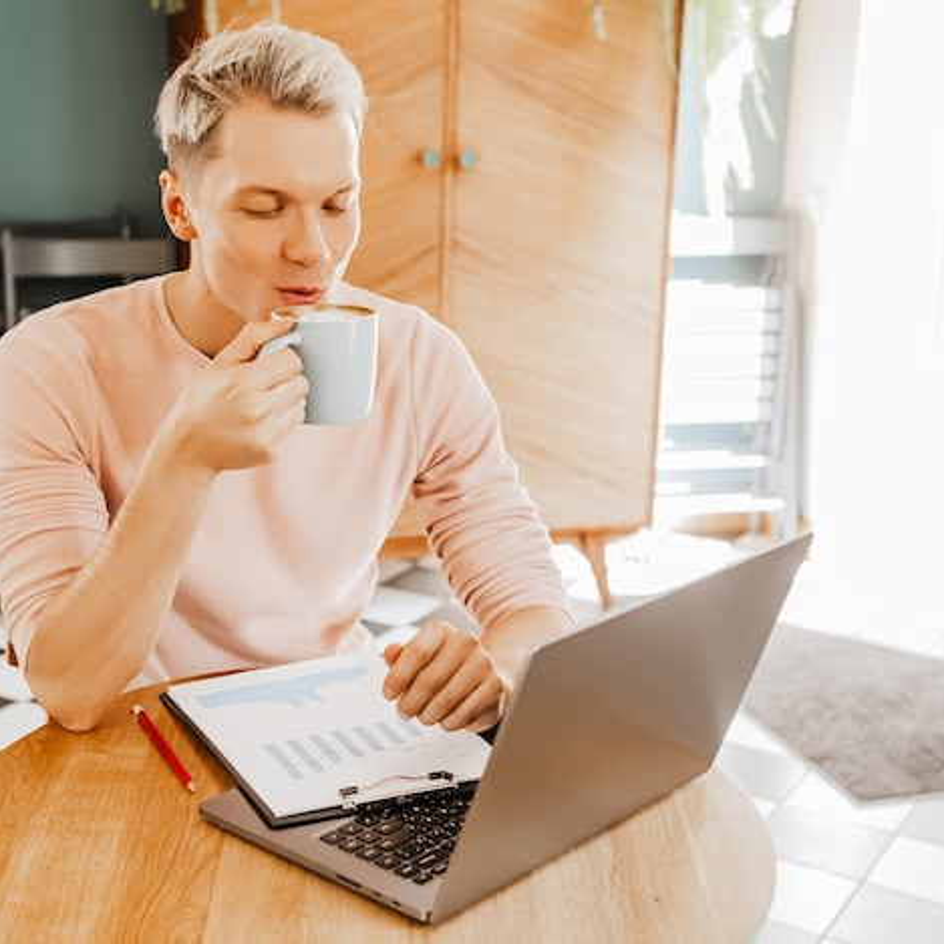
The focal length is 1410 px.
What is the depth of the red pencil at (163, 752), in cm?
122.0
